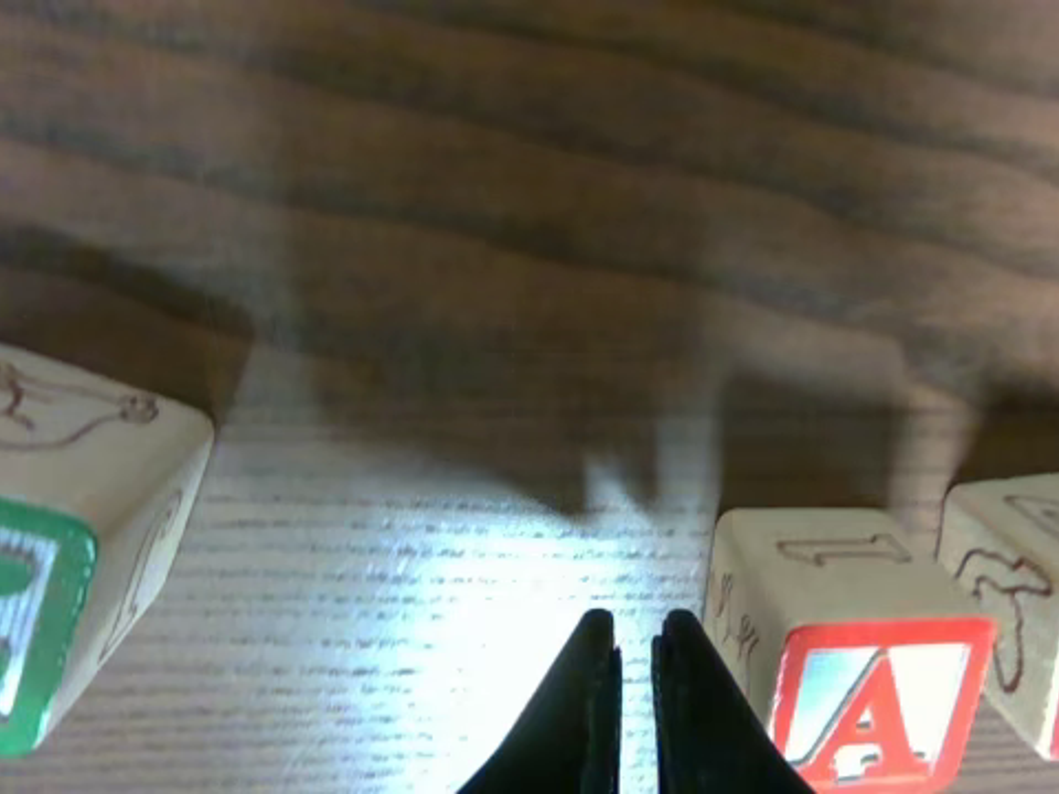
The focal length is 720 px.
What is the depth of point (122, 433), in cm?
8.2
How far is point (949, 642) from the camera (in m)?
0.09
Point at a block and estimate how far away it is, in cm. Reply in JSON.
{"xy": [65, 455], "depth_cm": 7.5}
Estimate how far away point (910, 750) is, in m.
0.10
